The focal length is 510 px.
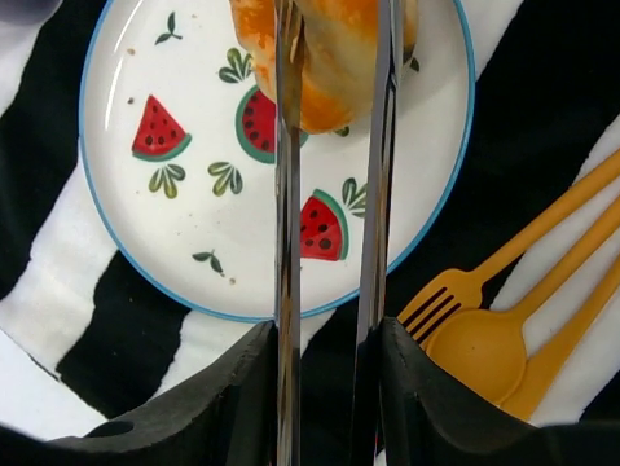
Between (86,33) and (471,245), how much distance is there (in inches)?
9.48

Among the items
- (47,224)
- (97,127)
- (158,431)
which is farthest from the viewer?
(47,224)

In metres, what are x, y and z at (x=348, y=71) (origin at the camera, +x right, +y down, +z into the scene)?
(0.015, -0.063, 0.202)

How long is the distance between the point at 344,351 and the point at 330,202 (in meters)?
0.071

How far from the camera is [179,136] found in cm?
27.6

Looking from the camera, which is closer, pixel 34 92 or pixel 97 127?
pixel 97 127

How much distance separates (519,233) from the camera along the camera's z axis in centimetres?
21.1

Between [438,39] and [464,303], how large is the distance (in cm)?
11.6

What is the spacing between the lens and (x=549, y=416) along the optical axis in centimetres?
20.5

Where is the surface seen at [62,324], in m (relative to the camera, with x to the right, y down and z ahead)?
(-0.141, 0.053, 0.299)

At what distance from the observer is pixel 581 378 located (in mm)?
201

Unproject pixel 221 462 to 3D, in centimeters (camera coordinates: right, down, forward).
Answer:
(-1.3, 3.4, 7.5)

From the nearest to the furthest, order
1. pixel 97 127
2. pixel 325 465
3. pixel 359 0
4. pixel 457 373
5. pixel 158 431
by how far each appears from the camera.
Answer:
pixel 158 431, pixel 359 0, pixel 457 373, pixel 325 465, pixel 97 127

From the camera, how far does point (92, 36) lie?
281 millimetres

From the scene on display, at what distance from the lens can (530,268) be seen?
0.692 feet

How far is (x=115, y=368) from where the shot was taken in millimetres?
284

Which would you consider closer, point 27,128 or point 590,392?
point 590,392

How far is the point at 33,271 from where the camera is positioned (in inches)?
12.25

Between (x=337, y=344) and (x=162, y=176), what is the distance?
12.8 cm

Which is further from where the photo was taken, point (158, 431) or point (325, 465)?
point (325, 465)

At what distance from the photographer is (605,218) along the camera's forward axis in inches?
7.83

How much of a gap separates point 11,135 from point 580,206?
1.033 ft

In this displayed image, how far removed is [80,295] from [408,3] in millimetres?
230
